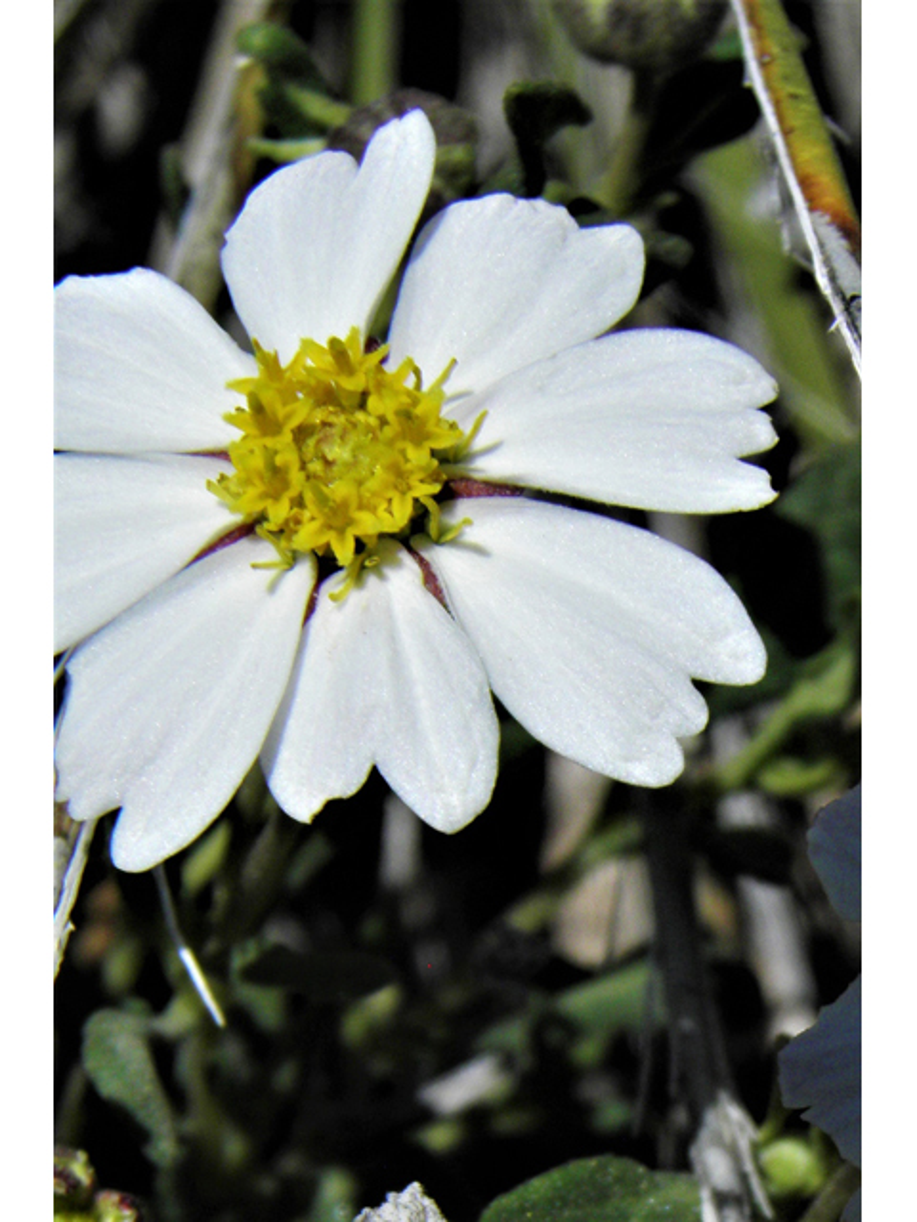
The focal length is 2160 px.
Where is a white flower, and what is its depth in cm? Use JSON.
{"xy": [383, 485], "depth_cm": 7.6}
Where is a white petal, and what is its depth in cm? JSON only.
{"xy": [593, 629], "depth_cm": 7.3}
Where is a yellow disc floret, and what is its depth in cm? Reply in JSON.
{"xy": [335, 447], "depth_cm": 7.9}
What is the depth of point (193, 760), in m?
0.073
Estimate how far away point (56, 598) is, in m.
0.075
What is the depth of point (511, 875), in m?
0.108
